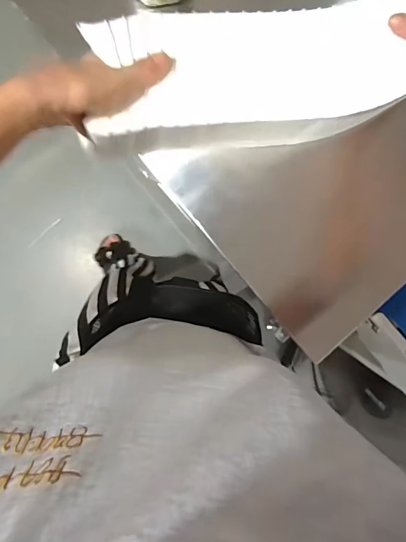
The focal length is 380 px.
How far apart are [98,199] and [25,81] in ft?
3.94

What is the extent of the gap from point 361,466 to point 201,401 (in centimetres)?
10.1

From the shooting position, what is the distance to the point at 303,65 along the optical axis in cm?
36.3

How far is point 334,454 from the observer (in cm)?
23.8

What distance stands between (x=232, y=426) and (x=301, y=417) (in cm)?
4.9

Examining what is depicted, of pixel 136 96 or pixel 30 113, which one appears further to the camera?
pixel 136 96

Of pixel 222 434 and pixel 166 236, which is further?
pixel 166 236

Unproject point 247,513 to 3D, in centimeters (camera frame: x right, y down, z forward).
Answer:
(2.2, 11.7, 20.5)

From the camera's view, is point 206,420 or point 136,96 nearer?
point 206,420

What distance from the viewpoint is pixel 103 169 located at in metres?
1.43

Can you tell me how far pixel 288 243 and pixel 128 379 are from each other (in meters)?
0.45

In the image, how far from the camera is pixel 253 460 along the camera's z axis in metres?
0.23

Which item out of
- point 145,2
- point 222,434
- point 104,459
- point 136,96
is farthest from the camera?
point 145,2

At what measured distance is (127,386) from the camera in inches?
10.48

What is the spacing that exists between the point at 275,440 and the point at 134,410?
0.290 ft

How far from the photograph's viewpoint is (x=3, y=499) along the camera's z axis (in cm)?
19.9

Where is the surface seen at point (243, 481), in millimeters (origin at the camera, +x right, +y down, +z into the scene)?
(22, 110, 221)

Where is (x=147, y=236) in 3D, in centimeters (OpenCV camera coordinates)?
(-19.5, -12.9, 134.3)

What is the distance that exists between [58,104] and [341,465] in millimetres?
328

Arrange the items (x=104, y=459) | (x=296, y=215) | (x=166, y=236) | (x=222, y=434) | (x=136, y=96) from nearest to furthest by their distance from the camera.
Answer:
1. (x=104, y=459)
2. (x=222, y=434)
3. (x=136, y=96)
4. (x=296, y=215)
5. (x=166, y=236)

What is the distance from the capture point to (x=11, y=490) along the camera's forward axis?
0.665 feet

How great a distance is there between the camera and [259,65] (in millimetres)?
362

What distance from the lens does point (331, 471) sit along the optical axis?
22.6cm
